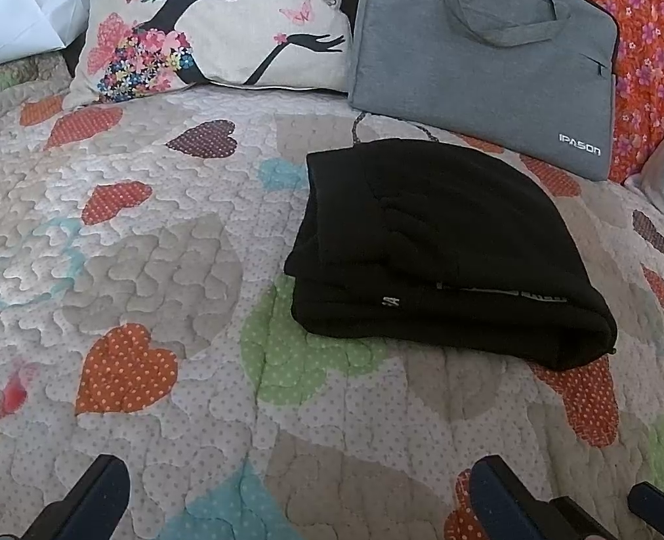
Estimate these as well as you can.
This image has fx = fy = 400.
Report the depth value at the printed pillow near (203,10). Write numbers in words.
Three hundred eighty-eight millimetres
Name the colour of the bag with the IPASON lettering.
Gray
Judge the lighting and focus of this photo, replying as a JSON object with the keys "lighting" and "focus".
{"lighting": "soft daylight", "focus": "slightly soft"}
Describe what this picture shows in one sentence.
A folded black garment lies on a heart-patterned quilt, with a gray IPASON bag and a decorated cream pillow behind it and dark gripper fingers at the bottom edge.
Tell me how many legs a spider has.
A spider has eight legs.
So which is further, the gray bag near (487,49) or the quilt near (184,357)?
The gray bag
